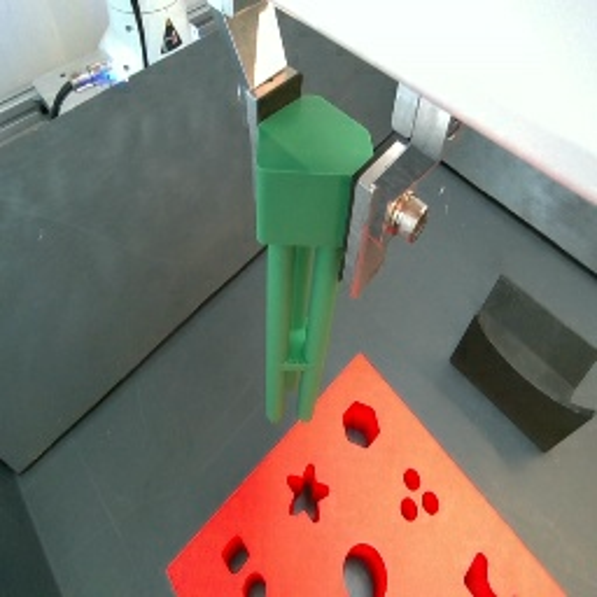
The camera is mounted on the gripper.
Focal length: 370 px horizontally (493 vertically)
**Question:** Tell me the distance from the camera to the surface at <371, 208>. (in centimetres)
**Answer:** 12

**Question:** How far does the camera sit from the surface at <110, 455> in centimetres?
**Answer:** 38

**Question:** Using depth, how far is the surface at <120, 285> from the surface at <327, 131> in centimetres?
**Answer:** 34

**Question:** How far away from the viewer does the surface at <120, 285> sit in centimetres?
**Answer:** 40

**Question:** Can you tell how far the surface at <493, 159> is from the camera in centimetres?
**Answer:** 54

